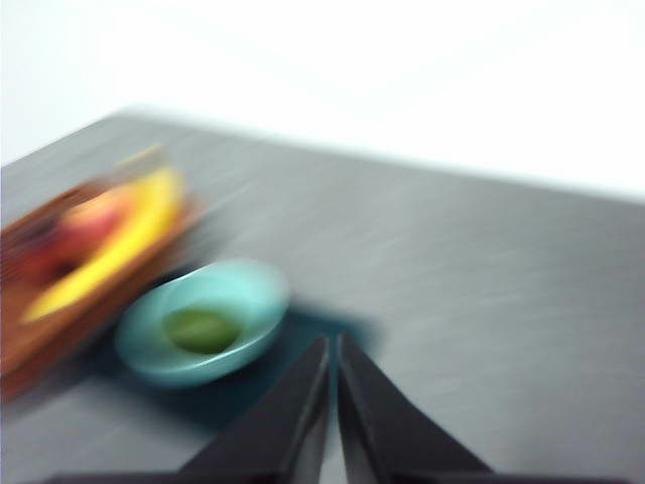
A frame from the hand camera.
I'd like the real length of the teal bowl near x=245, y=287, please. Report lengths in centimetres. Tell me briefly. About 18 centimeters.
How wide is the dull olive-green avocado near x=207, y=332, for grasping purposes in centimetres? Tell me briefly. Probably around 7 centimeters.
